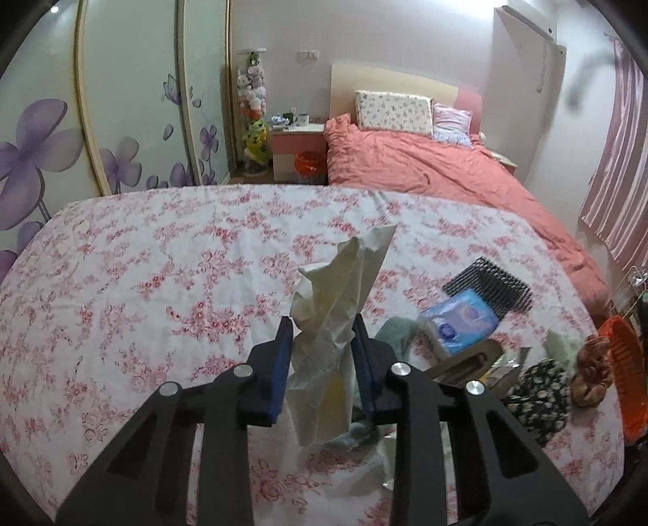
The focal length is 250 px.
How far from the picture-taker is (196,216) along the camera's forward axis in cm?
33.2

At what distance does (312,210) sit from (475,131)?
2429 millimetres

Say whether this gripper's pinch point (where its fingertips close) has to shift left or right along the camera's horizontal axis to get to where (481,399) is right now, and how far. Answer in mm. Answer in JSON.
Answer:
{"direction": "right", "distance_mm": 48}

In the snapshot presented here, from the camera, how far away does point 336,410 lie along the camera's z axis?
10.5 cm

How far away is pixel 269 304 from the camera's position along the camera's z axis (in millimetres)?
228

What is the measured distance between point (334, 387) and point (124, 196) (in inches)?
21.67

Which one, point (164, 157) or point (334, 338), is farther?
point (164, 157)

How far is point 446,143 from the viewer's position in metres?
1.71

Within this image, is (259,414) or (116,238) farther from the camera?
(116,238)

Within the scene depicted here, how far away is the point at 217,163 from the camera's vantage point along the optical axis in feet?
5.64

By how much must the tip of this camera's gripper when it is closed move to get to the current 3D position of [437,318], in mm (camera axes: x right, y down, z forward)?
(101, 13, 69)

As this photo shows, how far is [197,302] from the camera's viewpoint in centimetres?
22.3

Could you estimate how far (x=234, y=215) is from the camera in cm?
33.5

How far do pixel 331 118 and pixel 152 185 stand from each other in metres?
1.52

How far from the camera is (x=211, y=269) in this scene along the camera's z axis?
0.26 m

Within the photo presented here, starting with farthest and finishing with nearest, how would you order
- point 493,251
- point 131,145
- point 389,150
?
point 389,150
point 131,145
point 493,251

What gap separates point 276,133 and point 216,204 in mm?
1664

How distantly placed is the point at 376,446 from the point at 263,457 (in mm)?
79

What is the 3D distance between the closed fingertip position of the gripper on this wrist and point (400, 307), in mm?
128

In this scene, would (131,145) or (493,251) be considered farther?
(131,145)

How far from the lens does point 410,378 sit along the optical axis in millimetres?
69

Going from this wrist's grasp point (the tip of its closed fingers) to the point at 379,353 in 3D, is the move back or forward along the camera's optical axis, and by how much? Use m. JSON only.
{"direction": "back", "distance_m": 0.044}

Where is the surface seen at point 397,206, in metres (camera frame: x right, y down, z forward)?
(0.118, -0.091, 0.372)

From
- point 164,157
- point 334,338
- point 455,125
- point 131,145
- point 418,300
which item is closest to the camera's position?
point 334,338

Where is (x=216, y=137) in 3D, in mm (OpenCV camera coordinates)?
(-825, -993, 1638)

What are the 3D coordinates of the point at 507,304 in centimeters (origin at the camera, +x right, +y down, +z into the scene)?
(22.0, 4.7, 23.5)
